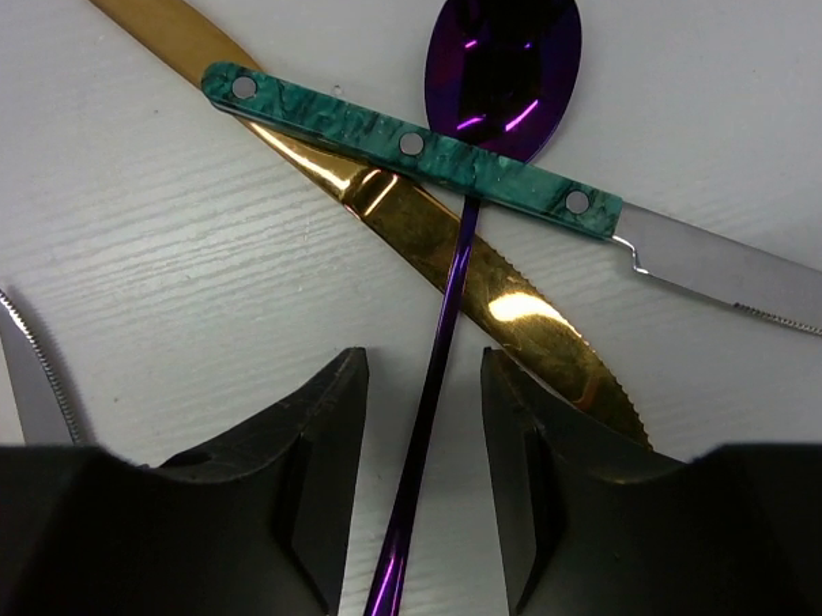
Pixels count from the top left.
> With a barrier placed midway between the gold knife near (393, 207) and the teal-handled knife near (717, 268), which side of it in the image, left or right, would the arm reach to grab the teal-handled knife near (717, 268)?
Right
> If x increases rightward in the image, is the image x of the gold knife near (393, 207) minus the image x of the teal-handled knife near (717, 268) positive or negative?
Negative
> Picture a shutter sliding down over the image from the top. Which gets covered first: the purple spoon near (502, 61) or the teal-handled knife near (717, 268)?
The purple spoon
